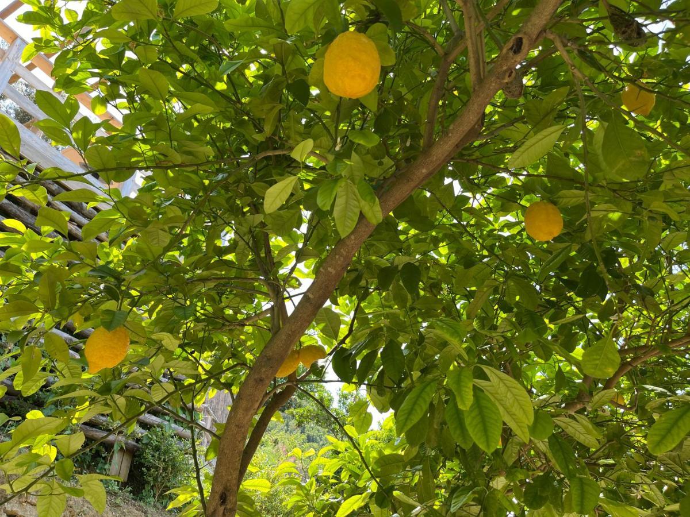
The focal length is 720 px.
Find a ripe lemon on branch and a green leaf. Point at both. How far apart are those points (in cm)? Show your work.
Ripe lemon on branch: at (352, 65), depth ≈ 86.5 cm
Green leaf: at (509, 400), depth ≈ 83.3 cm
Gap in the image plane ≈ 43.5 cm
Depth gap = 86.5 - 83.3 = 3.2 cm
Distance = √(gap in the image plane² + depth gap²) = √(43.5² + 3.2²) = 43.6 cm
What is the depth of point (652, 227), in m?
1.027
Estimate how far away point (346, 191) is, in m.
0.889
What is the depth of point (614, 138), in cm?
86.6
